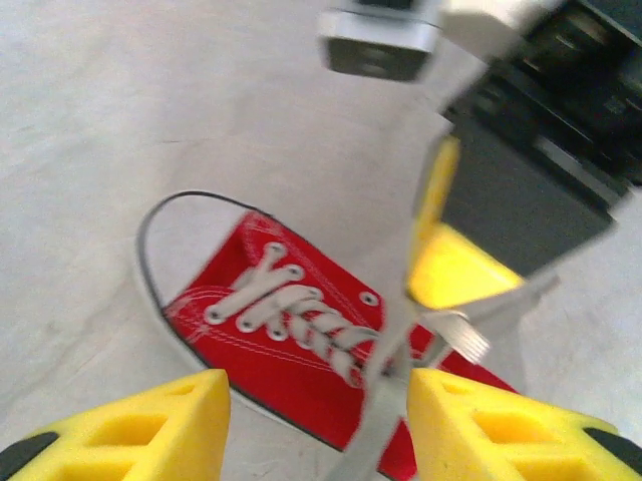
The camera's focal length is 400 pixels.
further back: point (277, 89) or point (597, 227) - point (277, 89)
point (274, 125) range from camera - 293 millimeters
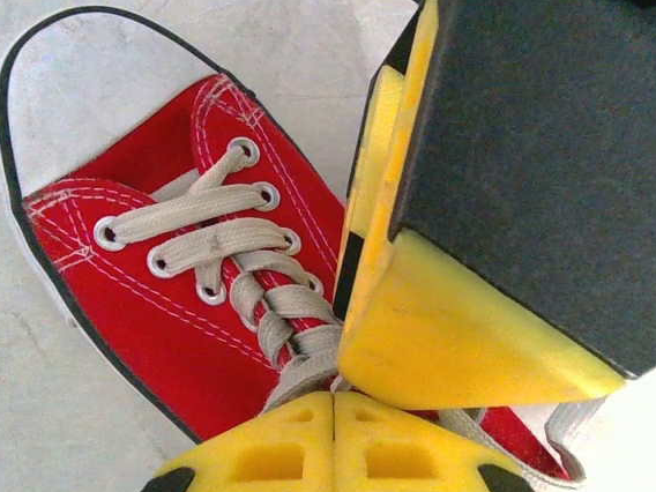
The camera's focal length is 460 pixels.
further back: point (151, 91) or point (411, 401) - point (151, 91)
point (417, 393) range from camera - 72 millimeters
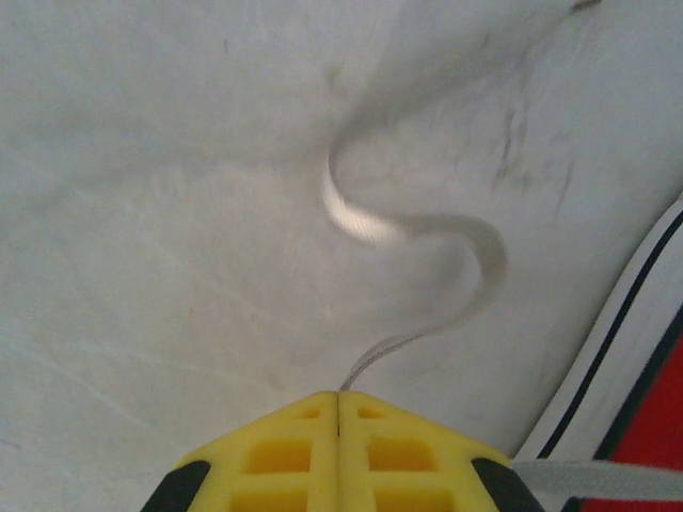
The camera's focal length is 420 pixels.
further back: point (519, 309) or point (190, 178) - point (519, 309)
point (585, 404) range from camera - 128 millimeters
